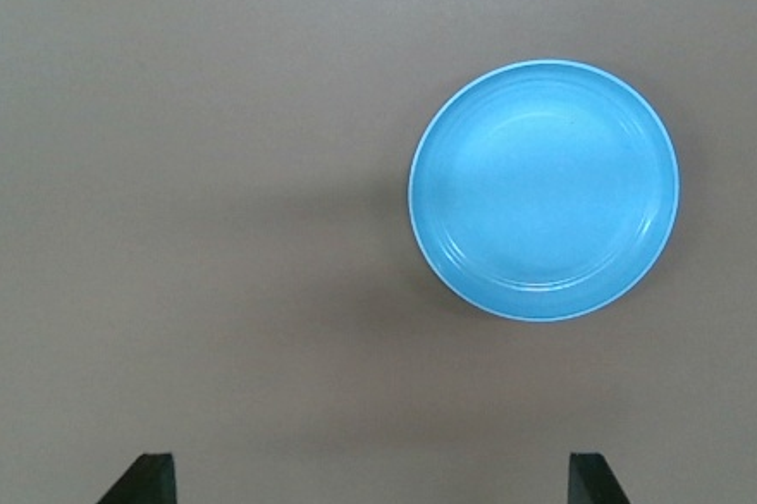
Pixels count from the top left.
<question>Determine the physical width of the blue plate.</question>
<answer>7.7 inches</answer>
